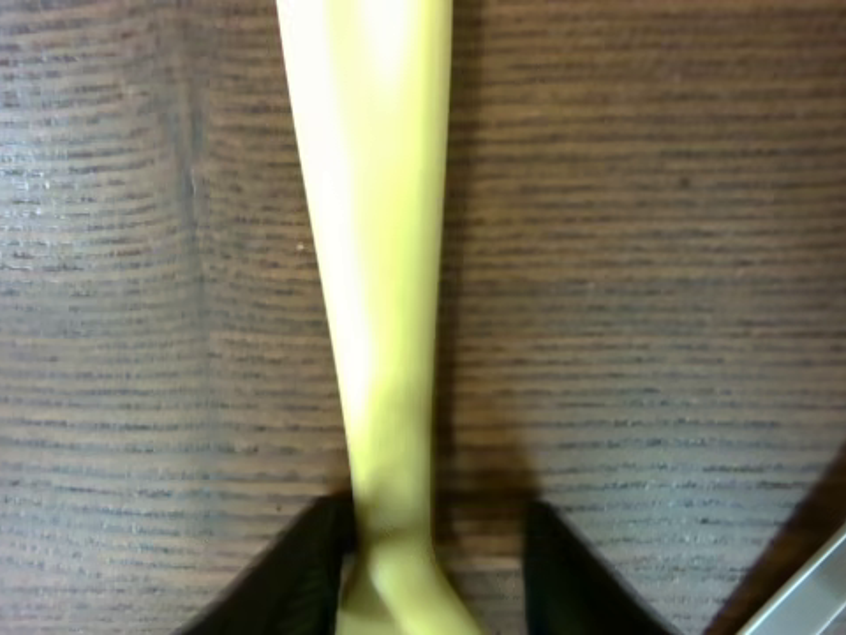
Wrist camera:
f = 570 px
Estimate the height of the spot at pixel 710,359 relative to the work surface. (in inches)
Around 0.0 in.

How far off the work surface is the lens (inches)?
Around 3.4 in.

